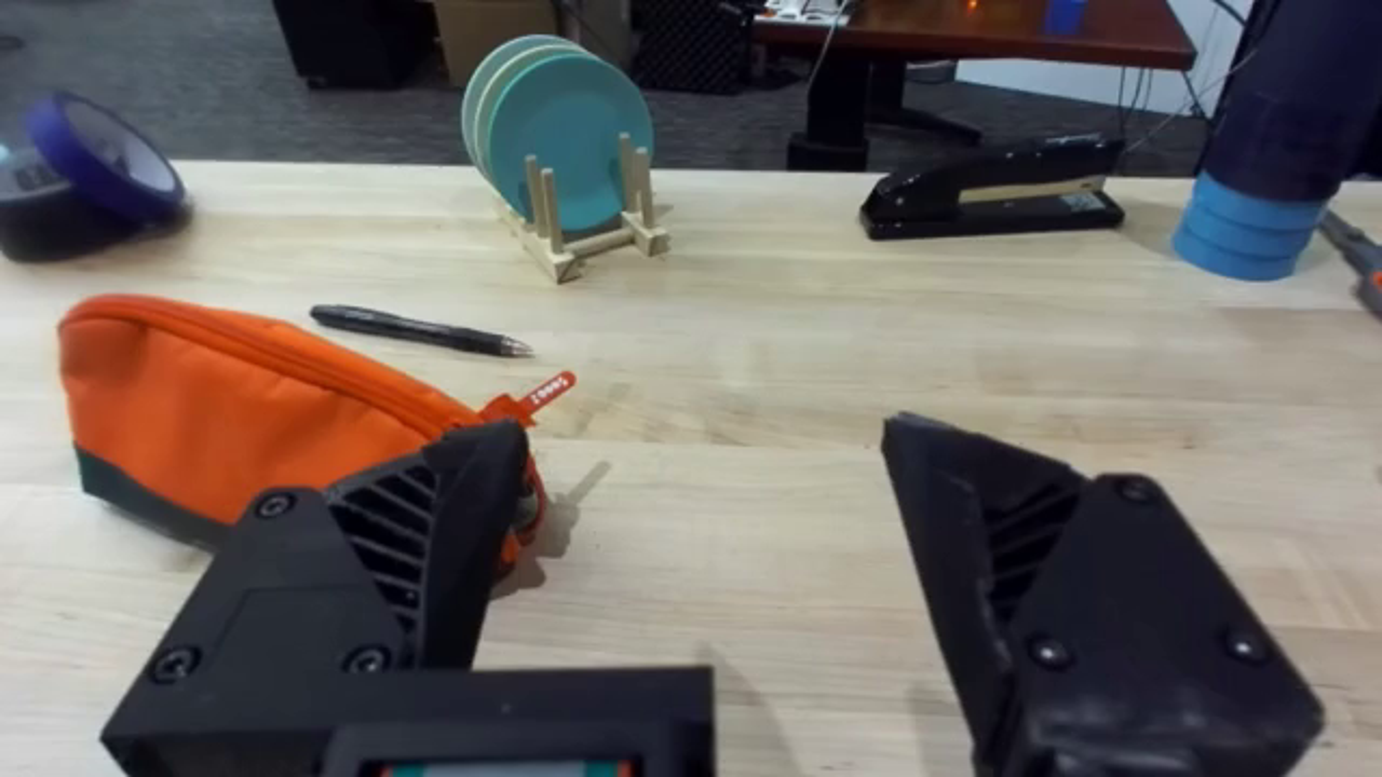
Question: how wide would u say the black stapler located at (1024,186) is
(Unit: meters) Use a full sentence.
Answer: A grasp on the black stapler located at (1024,186) requires a jaw opening of about 0.058 m.

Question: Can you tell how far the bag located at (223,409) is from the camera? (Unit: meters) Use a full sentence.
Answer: From the viewpoint of this photo, the bag located at (223,409) is 0.315 m away.

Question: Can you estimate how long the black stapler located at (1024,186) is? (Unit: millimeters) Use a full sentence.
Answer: The object referred to as the black stapler located at (1024,186) is roughly 159 mm long.

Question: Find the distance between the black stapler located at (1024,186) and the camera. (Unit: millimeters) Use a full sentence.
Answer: The black stapler located at (1024,186) has a depth from the camera of 544 mm.

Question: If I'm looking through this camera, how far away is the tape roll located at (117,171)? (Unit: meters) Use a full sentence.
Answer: In camera coordinates, the tape roll located at (117,171) has a depth of 0.532 m.

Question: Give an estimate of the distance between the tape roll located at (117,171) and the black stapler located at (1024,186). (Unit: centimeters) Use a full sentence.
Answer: The direct distance between the tape roll located at (117,171) and the black stapler located at (1024,186) works out to 61.6 cm.

